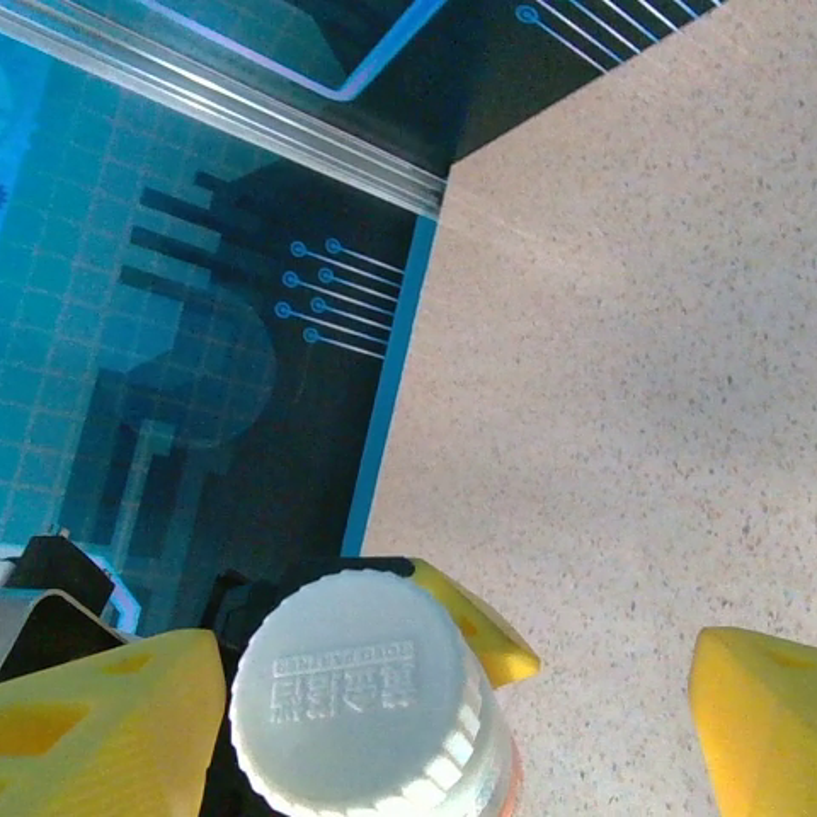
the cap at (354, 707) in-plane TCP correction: left by 16 mm, down by 18 mm
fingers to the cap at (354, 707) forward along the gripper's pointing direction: 7 mm
